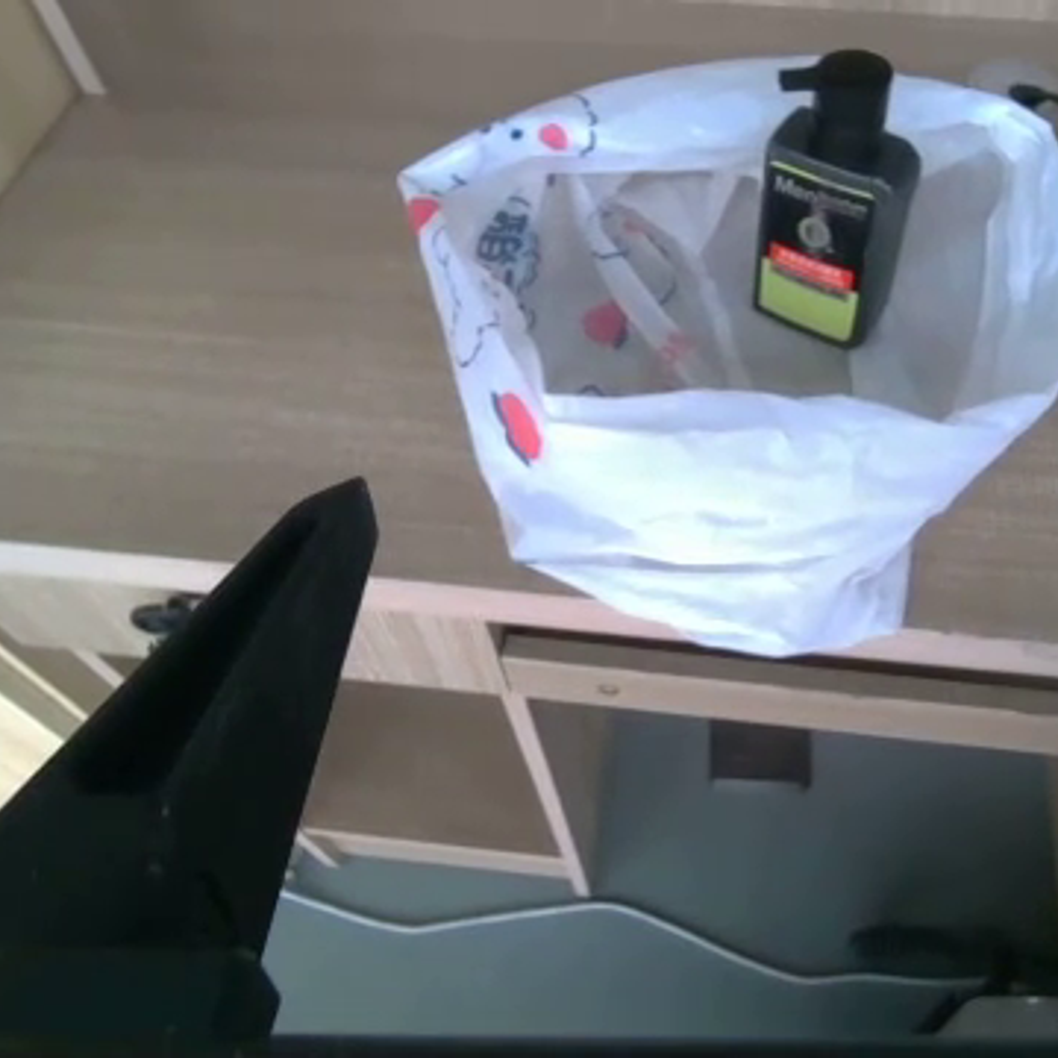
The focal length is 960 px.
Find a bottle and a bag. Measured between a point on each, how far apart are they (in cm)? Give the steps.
Bottle: pixel (841, 174), depth ≈ 39.6 cm
Bag: pixel (724, 459), depth ≈ 32.4 cm
Gap across the image ≈ 13.7 cm
Depth gap = 39.6 − 32.4 = 7.2 cm
Distance = √(gap across the image² + depth gap²) = √(13.7² + 7.2²) = 15.5 cm
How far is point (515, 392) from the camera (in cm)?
33.1
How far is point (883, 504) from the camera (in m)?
0.35
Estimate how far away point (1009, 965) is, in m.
0.94
